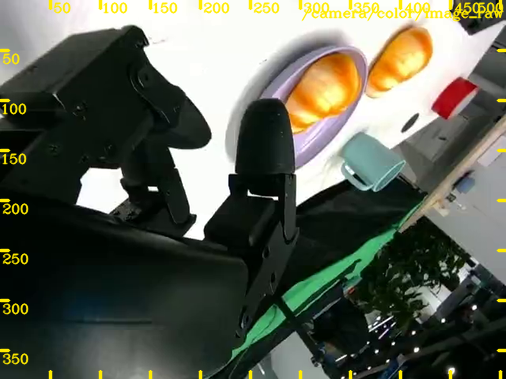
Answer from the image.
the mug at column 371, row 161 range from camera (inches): 21.8
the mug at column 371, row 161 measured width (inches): 4.4
